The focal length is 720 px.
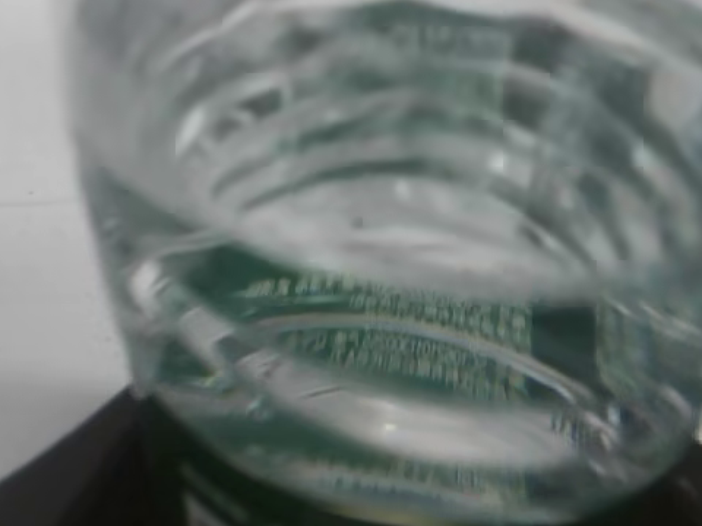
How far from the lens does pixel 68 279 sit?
0.194 m

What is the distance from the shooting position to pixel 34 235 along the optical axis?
20.7cm

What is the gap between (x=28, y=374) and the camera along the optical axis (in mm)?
171

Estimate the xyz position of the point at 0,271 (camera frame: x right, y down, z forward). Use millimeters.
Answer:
(-94, 2, 196)

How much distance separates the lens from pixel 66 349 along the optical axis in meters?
0.177

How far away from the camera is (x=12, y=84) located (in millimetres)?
261

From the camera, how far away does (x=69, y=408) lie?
16.4cm

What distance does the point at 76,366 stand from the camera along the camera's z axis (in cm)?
17.3

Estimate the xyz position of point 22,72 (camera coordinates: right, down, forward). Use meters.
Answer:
(-0.122, -0.071, 0.267)

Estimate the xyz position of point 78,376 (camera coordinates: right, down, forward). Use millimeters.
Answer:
(-63, 26, 171)

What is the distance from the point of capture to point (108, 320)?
7.28 inches

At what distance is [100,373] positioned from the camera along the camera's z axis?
0.565 feet
